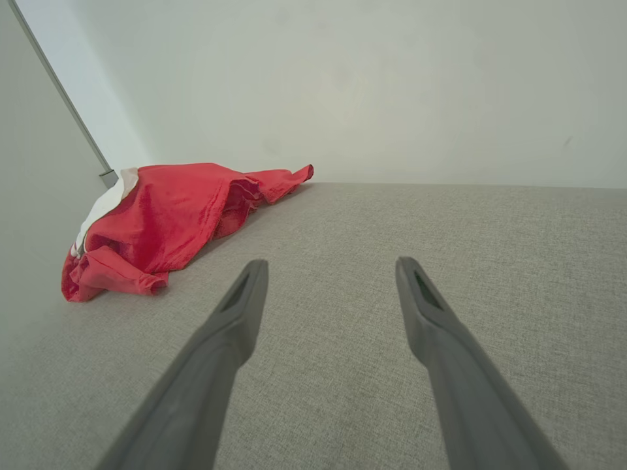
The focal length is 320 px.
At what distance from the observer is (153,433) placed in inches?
2.21

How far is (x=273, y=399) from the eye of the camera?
193mm

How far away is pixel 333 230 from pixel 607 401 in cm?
25.4

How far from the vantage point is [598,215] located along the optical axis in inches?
9.37

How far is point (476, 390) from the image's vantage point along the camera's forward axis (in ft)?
0.199

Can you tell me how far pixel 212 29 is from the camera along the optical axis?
704mm

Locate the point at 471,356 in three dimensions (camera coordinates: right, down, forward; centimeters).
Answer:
(3.6, 2.7, 6.7)

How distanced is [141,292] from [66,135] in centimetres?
89.8

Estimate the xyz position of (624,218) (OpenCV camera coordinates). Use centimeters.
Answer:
(24.5, -1.4, 22.5)

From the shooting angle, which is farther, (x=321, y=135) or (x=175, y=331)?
(x=321, y=135)

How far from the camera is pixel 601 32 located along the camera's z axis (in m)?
0.347

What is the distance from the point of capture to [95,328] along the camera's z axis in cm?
34.4

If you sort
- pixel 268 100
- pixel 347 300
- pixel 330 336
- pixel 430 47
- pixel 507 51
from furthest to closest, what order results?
1. pixel 268 100
2. pixel 430 47
3. pixel 507 51
4. pixel 347 300
5. pixel 330 336

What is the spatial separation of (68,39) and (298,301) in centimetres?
115.8

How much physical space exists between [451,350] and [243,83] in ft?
2.514

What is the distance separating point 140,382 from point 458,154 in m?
0.520

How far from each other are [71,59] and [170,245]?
37.17 inches

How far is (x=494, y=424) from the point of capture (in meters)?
0.054

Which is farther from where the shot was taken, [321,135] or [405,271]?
[321,135]

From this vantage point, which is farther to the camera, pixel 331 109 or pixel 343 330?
pixel 331 109

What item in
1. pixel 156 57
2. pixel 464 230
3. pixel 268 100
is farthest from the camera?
pixel 156 57

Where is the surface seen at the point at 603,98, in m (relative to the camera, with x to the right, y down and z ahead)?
(0.365, -0.174, 0.371)

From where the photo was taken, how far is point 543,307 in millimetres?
178
